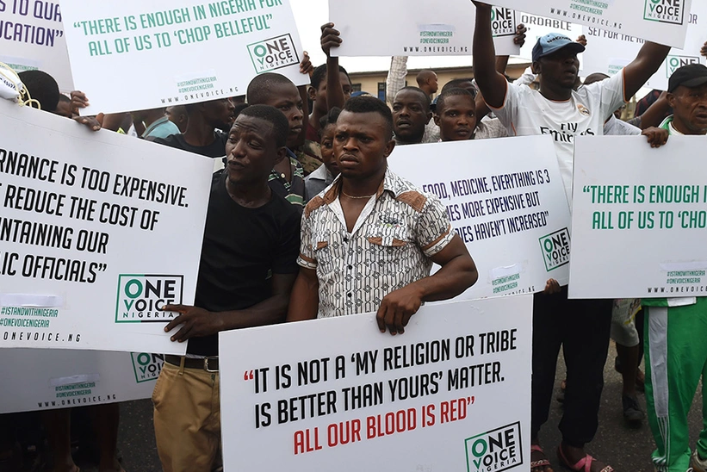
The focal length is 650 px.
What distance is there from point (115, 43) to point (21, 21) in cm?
61

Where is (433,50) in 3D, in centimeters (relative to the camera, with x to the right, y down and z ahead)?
(48, -112, 395)

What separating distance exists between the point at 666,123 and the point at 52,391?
3.34 meters

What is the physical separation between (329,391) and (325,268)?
17.8 inches

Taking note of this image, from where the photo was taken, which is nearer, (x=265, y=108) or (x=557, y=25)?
(x=265, y=108)

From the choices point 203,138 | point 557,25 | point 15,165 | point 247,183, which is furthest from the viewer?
point 557,25

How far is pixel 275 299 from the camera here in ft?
8.23

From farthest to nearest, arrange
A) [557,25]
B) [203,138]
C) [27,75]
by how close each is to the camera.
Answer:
[557,25] → [203,138] → [27,75]

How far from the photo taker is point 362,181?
2335mm

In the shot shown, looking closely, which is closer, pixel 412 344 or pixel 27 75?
pixel 412 344

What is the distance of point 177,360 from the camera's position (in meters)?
2.56

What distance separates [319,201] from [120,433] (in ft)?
7.75

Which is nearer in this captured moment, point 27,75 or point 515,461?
point 515,461

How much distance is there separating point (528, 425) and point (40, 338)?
171cm

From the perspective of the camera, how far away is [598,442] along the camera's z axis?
383 cm

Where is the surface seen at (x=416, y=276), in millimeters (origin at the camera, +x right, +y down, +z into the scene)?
(223, 142, 2324)

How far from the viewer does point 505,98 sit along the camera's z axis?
3.47 meters

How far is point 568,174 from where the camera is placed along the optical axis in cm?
344

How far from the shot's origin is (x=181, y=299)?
2353mm

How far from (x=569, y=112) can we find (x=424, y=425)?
2042 mm

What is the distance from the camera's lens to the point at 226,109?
3.69 m

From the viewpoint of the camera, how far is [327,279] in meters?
2.31

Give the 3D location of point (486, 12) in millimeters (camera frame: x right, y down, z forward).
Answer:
(665, -1121, 3278)
